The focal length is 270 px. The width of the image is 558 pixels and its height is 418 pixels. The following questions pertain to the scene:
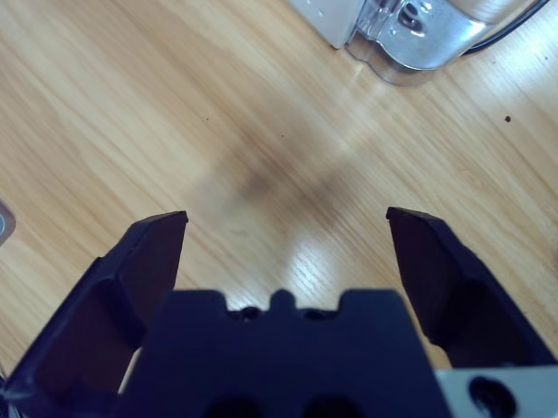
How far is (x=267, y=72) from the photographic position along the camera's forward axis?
216mm

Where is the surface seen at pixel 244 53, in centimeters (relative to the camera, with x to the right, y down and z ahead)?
(-2.7, -11.8, 21.6)

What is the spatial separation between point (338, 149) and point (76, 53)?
214 millimetres

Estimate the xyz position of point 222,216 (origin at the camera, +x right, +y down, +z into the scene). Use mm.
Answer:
(-45, 6, 214)

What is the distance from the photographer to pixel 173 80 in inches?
8.45

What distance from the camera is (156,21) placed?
21.5 centimetres

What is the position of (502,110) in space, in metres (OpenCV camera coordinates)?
(0.179, -0.079, 0.219)

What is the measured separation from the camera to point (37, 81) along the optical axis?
21.3 cm

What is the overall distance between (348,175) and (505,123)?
0.437 feet

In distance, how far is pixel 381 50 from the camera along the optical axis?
0.196m

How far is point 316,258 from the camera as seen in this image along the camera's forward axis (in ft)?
0.708

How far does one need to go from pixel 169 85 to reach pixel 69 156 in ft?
0.308

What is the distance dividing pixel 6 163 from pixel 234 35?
7.95 inches

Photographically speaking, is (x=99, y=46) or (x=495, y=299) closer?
(x=495, y=299)

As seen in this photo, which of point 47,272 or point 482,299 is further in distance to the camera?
point 47,272

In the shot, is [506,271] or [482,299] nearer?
[482,299]

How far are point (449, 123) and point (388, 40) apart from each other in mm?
83

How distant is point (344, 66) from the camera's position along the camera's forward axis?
0.713 ft

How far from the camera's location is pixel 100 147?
21.2 centimetres

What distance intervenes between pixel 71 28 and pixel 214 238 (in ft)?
0.639

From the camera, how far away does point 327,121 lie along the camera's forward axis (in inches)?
8.54
